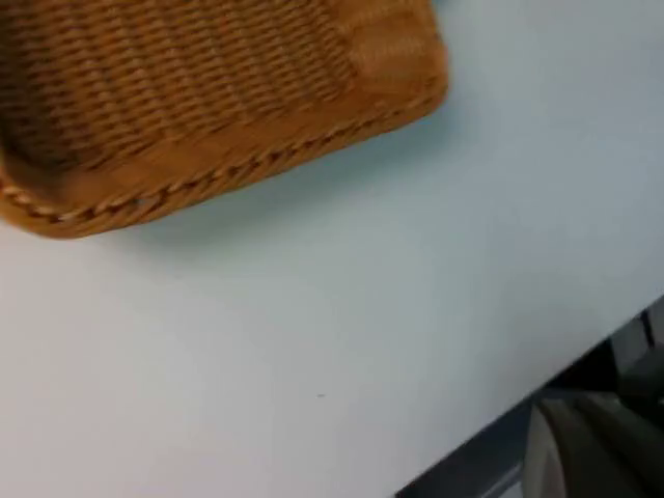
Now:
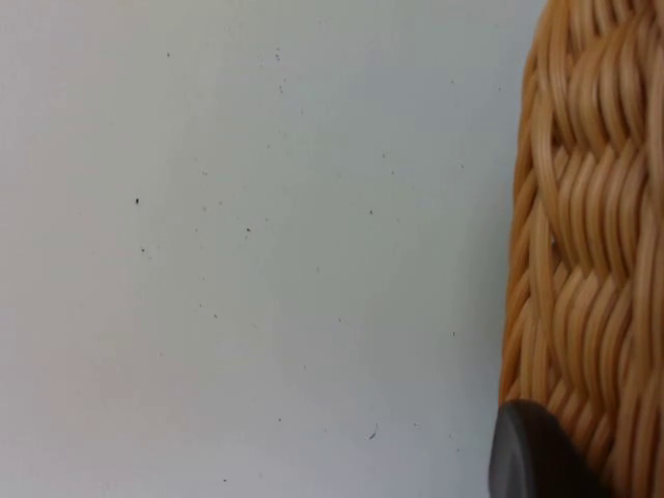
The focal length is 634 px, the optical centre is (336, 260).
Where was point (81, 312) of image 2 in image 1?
out of view
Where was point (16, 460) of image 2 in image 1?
out of view
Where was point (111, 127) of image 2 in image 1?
out of view
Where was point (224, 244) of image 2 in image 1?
out of view
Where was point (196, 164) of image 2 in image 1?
out of view
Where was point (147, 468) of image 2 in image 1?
out of view
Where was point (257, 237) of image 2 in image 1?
out of view
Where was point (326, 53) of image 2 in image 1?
out of view
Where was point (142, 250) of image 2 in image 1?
out of view
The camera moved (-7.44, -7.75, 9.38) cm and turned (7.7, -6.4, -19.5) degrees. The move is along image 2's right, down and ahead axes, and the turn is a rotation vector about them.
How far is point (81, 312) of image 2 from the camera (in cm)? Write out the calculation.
Same point in image 1: out of view, so can't triangulate
Estimated depth ≈ 18.9 cm
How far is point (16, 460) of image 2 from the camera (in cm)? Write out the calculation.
Same point in image 1: out of view, so can't triangulate
Estimated depth ≈ 18.0 cm
